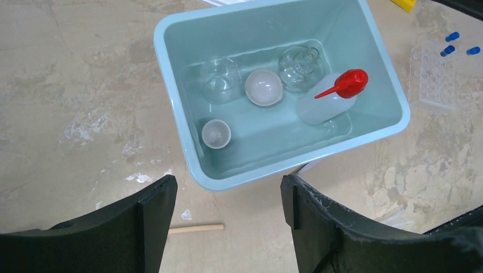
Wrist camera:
Say left or right: where is the gripper relative to the white bowl @ (263, 88) in the picture?
Options: right | left
left
the move from the smaller bowl @ (215, 134) to the white bowl @ (263, 88) in camera left/right, up/down, forward/back?
Options: right 3.1 inches, then up 3.2 inches, then forward 1.8 inches | right 3.1 inches, then down 3.2 inches, then forward 1.8 inches | left 3.1 inches, then up 3.2 inches, then forward 1.8 inches | left 3.1 inches, then down 3.2 inches, then forward 1.8 inches
right 3.1 inches, then up 3.2 inches, then forward 1.8 inches
